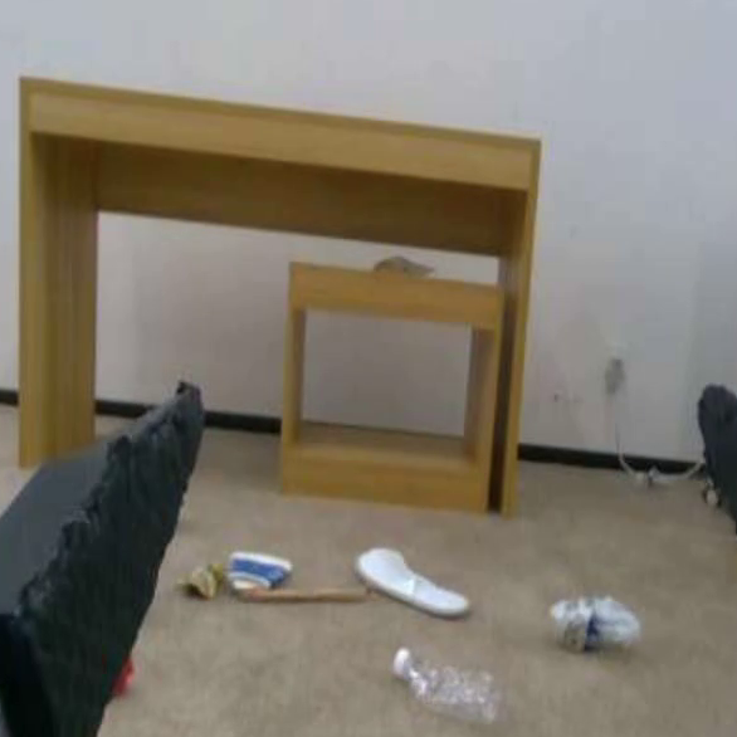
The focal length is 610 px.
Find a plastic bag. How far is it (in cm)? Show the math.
Location: (590, 624)
Opposite edges: (556, 627), (636, 618)
Size in the image = √((636 - 556)² + (627 - 618)²) = 81 px
Actual size ≈ 13.8 cm
Depth = focal length · actual size / size in the image = 610 · 13.8 / 81 = 103.9 cm
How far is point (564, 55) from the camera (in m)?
2.20
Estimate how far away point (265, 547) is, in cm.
134.1
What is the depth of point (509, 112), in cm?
221.1
